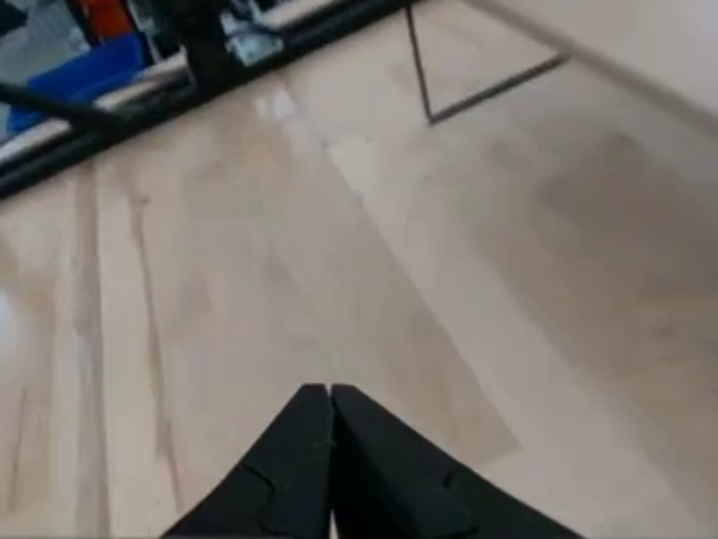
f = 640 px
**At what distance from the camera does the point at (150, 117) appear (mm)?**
~749 millimetres

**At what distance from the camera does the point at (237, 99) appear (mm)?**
~744 millimetres

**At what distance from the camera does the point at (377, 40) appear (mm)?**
~742 millimetres

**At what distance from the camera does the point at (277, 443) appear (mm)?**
~79 millimetres

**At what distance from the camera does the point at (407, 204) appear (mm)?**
~512 millimetres

